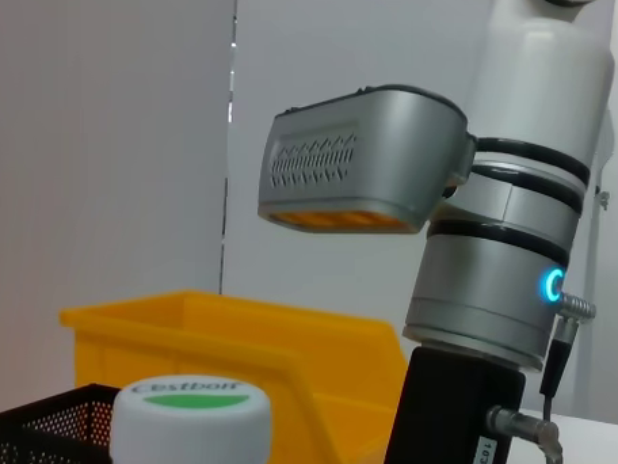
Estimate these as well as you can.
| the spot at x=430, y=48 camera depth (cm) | 86.4 |
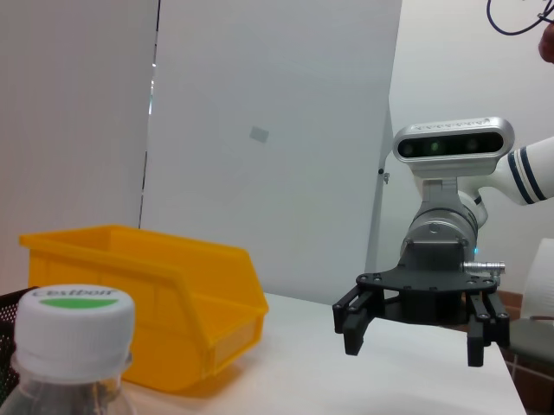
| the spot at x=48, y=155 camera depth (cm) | 68.1 |
